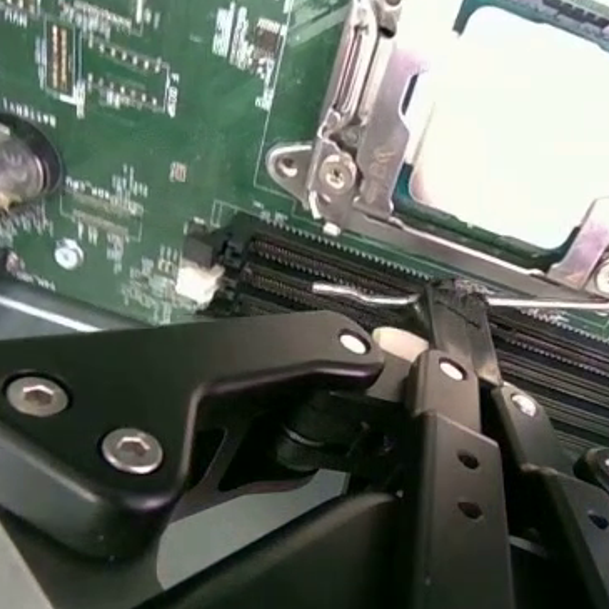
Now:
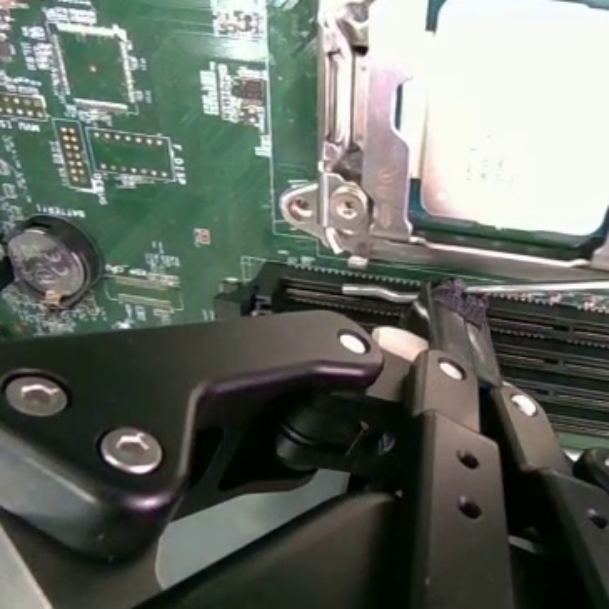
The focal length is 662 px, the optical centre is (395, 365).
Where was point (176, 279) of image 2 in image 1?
[139, 208]
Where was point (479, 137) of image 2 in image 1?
[476, 140]
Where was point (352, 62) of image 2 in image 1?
[376, 41]
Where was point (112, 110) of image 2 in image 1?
[114, 24]
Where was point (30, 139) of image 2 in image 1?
[14, 31]
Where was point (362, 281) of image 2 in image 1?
[331, 248]
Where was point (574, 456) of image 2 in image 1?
hidden
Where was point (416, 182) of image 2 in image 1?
[408, 167]
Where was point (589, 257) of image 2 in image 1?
[546, 270]
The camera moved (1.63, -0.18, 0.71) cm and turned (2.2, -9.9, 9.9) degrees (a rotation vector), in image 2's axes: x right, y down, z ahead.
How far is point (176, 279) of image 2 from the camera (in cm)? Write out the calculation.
Same point in image 1: (139, 208)
Lens distortion: small
Corrected for the turn = (139, 208) rotated by (-2.2, 9.9, -9.9) degrees = (245, 276)
Disparity in x = 245 - 176 = 69 px
Pixels from centre = 245 - 395 = -150 px
Depth = (focal length * move right - pixels from centre * move ahead) / disparity = (662 * 1.63 - (-150) * 0.71) / 69 = (1079.06 - (-106.5)) / 69 = 1185.56 / 69 = 17.2 cm
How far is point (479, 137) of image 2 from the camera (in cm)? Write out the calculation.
Same point in image 1: (476, 140)
Lens distortion: small
Corrected for the turn = (476, 140) rotated by (-2.2, 9.9, -9.9) degrees = (554, 141)
Disparity in x = 554 - 479 = 75 px
Pixels from centre = 554 - 395 = 159 px
Depth = (focal length * move right - pixels from centre * move ahead) / disparity = (662 * 1.63 - 159 * 0.71) / 75 = (1079.06 - 112.89) / 75 = 966.17 / 75 = 12.9 cm
